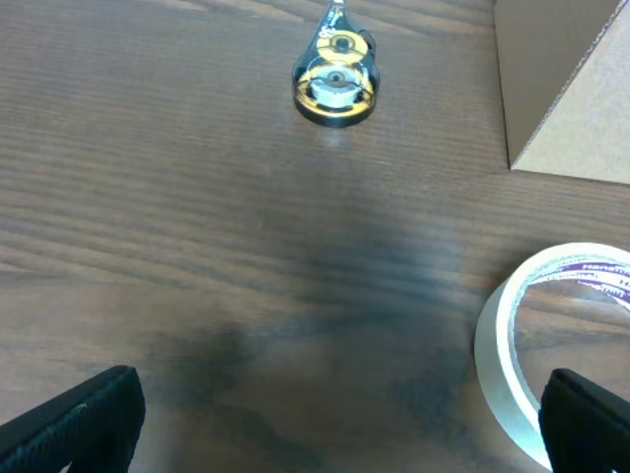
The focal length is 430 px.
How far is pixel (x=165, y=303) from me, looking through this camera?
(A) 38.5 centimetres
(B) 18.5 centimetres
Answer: (B)
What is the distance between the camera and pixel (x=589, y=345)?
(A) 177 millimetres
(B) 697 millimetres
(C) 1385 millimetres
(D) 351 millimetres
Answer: (A)
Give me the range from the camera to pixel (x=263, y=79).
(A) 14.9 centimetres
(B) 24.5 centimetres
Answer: (B)
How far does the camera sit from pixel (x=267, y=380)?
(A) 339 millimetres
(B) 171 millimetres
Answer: (B)
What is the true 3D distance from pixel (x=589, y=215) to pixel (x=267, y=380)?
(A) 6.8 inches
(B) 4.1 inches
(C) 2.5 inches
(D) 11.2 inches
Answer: (A)
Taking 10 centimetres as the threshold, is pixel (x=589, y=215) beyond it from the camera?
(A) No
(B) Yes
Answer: (B)
